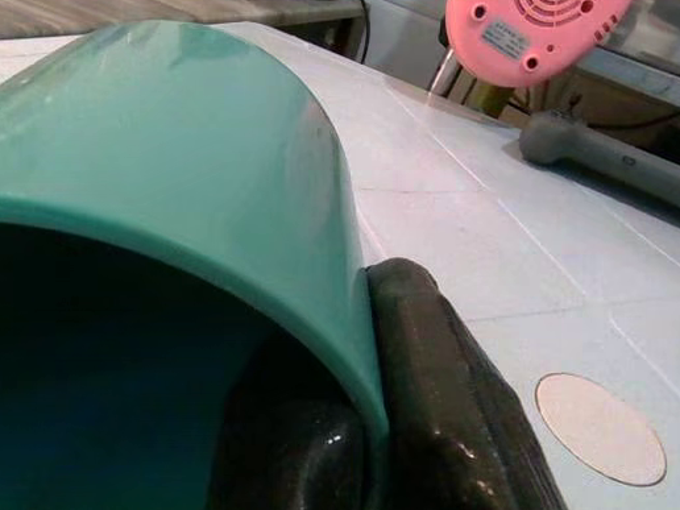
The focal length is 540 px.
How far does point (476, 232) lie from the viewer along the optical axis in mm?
292

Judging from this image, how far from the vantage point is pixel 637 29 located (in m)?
0.478

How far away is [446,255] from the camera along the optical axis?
259 millimetres

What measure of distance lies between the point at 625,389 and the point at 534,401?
0.162ft

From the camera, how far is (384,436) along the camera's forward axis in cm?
6.1

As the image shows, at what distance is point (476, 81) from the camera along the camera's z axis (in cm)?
50.6

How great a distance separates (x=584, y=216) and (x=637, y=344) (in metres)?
0.143

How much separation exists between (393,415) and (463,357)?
1.1 centimetres

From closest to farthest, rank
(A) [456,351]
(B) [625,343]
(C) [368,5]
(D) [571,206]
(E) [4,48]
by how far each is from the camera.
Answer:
(A) [456,351] → (B) [625,343] → (E) [4,48] → (D) [571,206] → (C) [368,5]

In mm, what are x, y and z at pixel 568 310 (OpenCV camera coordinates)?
(104, 25, 251)

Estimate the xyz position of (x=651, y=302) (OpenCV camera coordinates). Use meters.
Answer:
(0.161, 0.025, 0.287)

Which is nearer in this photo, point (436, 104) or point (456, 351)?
point (456, 351)

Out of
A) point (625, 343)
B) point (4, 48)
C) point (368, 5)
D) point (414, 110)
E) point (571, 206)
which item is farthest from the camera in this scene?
point (368, 5)

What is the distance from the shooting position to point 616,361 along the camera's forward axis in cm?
22.8

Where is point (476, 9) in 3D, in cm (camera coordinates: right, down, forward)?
(10.7, -19.3, 43.3)

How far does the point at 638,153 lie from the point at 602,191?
0.117 ft

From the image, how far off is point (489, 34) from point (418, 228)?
24.5 cm

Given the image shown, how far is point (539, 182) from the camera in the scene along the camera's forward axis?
0.400 metres

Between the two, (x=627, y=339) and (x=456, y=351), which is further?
(x=627, y=339)

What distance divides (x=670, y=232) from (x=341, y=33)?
573 mm

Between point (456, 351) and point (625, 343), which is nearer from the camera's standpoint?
point (456, 351)

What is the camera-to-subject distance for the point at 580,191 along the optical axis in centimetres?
41.2

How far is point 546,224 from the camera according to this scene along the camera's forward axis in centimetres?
33.4
